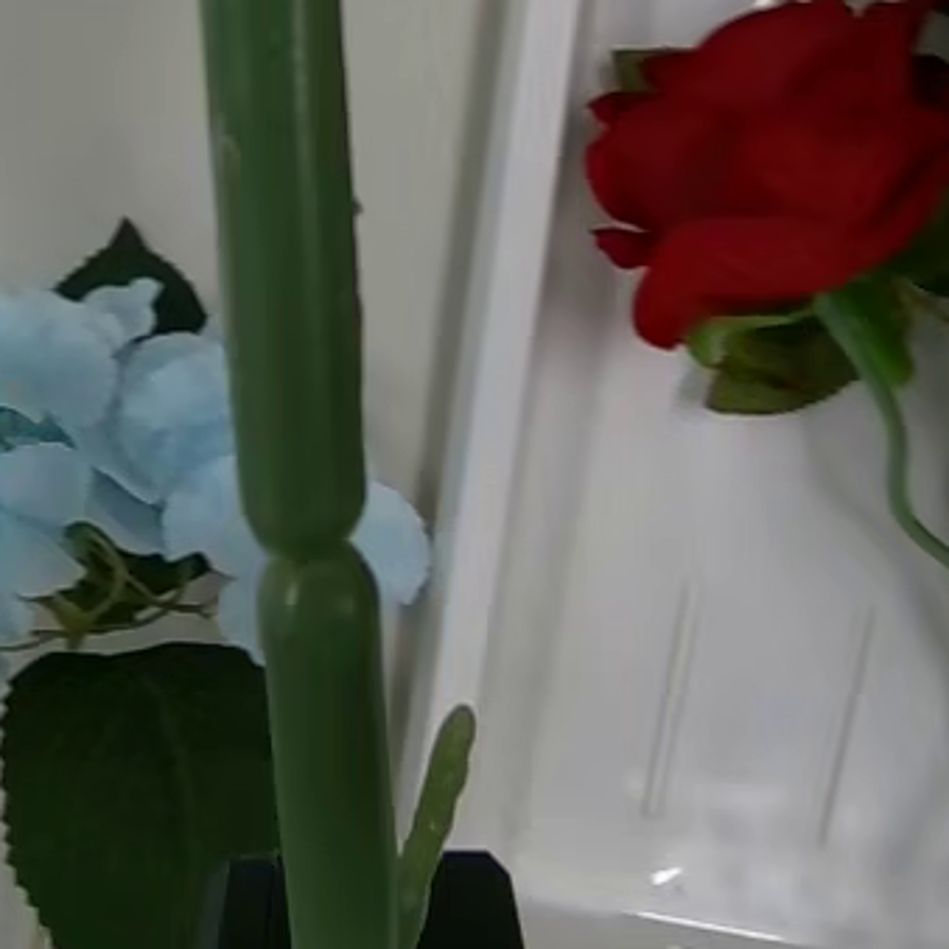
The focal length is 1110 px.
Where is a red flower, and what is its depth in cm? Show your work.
Location: (774, 158)
Endpoints: (733, 24), (848, 279)
Span in the image = √((848 − 733)² + (279 − 24)²) = 280 px
Actual span ≈ 6.0 cm
Distance = focal length × actual span / span in the image = 1110 × 6.0 / 280 = 23.8 cm
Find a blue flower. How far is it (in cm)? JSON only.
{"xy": [211, 513], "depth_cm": 28.3}
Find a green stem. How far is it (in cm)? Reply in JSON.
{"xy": [835, 314], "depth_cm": 25.0}
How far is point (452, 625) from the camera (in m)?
0.288
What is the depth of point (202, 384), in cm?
29.2
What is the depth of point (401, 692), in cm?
33.2
